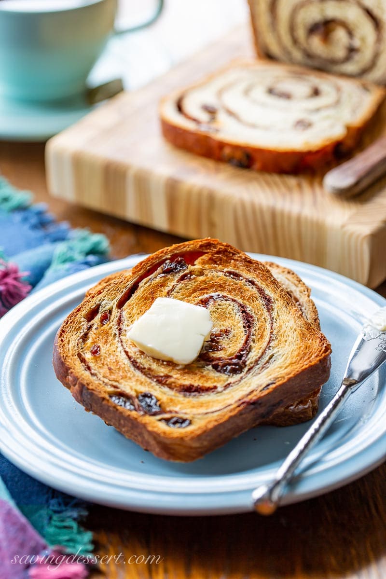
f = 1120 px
Prompt: Estimate the toasted cinnamon swirl bread slice at pixel 225,366's real width, not how big it looks in the image. Give it in centimeters. No need to be exact.
Response: roughly 12 centimeters

Prompt: check: width of the pale butter square < 4 centimeters? True or false?
Response: true

Prompt: what is distance of the pale butter square to the camera
Give it in centimeters. No need to be exact.
Response: roughly 46 centimeters

Prompt: How far off is the toasted cinnamon swirl bread slice at pixel 225,366 from whoever took this picture? Give it in centimeters. No need to be exact.
Response: roughly 46 centimeters

